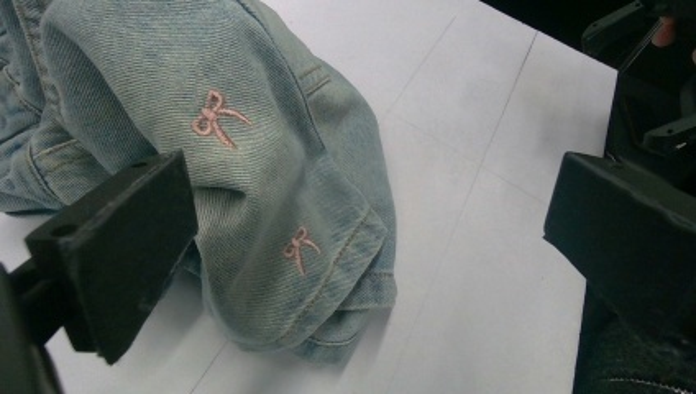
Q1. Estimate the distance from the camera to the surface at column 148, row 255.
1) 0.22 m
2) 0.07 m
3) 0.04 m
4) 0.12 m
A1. 2)

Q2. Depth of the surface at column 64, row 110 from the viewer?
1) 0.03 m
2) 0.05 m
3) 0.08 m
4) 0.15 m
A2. 4)

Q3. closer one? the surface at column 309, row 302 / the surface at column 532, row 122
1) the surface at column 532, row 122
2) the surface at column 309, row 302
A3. 2)

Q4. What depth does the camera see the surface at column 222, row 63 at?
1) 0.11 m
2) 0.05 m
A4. 1)

